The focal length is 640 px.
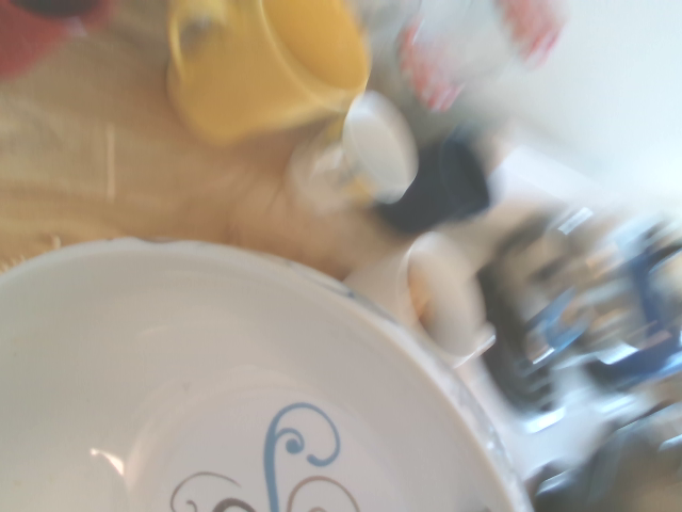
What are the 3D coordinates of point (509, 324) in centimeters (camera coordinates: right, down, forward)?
(19.2, 8.6, 74.2)

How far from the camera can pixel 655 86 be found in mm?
765

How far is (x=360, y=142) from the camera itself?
1.856ft

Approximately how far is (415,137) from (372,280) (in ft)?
0.941

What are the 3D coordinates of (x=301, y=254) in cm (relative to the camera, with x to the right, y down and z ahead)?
(-3.6, 0.4, 55.5)

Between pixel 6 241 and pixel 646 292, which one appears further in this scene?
pixel 646 292

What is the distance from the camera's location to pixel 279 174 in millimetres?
572

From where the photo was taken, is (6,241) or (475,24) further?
(475,24)

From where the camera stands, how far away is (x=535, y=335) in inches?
28.76

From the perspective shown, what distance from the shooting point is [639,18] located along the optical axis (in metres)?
0.673

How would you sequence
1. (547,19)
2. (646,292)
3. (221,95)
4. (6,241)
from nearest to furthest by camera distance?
(6,241) → (221,95) → (547,19) → (646,292)

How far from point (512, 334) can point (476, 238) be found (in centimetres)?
13.2

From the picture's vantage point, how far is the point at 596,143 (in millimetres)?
861

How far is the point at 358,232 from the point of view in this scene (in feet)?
2.103

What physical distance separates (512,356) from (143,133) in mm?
460

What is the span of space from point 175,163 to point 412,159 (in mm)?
256

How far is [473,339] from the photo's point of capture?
1.910ft

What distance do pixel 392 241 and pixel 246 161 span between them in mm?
206

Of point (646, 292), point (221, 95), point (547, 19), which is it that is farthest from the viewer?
point (646, 292)

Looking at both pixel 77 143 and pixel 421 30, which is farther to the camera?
pixel 421 30

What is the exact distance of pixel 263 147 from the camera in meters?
0.559

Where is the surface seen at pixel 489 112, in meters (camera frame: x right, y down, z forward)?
(0.182, -0.170, 0.801)

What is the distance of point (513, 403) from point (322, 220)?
12.36 inches
